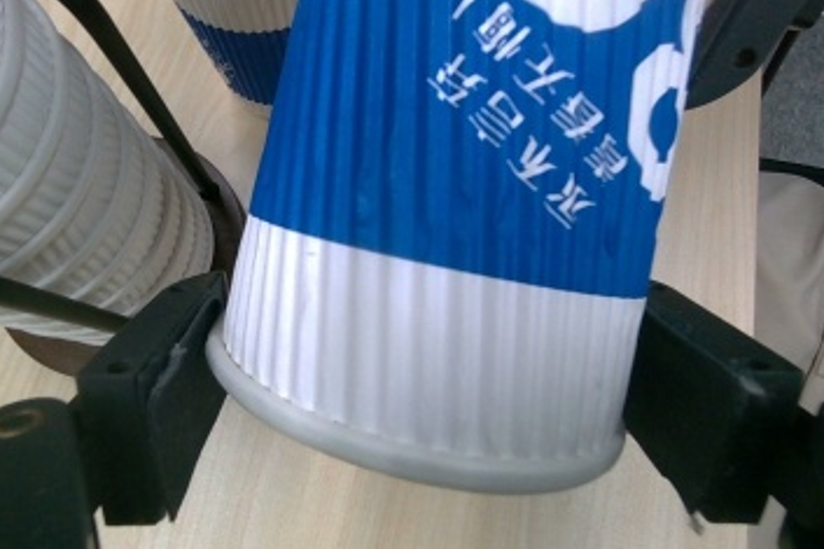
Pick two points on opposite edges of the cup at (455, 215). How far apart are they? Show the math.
Real size: about 5.5 cm
Opposite edges: (258, 179), (653, 252)
Size in the image = sqrt((653 - 258)^2 + (252 - 179)^2) = 402 px
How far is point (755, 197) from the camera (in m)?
0.231
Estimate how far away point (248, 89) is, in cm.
21.6
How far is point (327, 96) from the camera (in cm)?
6.3
